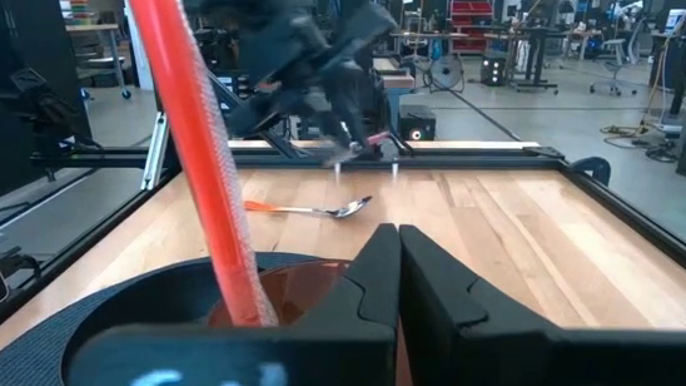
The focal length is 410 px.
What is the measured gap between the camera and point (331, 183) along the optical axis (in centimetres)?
71.2

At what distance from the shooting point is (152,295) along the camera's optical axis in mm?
396

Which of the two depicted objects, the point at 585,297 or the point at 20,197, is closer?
the point at 585,297

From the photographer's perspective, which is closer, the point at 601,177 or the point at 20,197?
the point at 601,177

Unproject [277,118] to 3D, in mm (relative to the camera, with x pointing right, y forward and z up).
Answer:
(-67, 418, 77)

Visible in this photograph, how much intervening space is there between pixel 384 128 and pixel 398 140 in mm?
45

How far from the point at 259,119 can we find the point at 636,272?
17.67 inches

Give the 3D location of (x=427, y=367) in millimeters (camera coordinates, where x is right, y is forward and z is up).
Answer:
(16, 74, -32)

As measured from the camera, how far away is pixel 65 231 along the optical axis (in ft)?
6.704

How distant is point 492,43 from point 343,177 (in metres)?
4.383

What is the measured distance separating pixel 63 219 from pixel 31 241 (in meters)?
0.218

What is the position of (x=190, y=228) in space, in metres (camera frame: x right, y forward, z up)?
(-0.206, 0.557, -0.048)

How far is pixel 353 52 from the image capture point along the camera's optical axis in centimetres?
37.7

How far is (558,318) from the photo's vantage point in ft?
1.232

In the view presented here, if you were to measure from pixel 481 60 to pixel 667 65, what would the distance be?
5.699 feet

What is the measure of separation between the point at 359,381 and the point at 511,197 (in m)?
0.669

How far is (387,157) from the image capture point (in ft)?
2.580

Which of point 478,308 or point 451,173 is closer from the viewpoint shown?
point 478,308

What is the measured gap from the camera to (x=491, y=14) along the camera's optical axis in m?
4.317

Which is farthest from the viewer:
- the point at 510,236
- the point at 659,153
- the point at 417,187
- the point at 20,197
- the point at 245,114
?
the point at 659,153

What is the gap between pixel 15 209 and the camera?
2.236 metres

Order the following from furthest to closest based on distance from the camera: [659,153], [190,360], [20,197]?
[659,153] → [20,197] → [190,360]

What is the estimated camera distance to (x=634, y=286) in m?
0.421
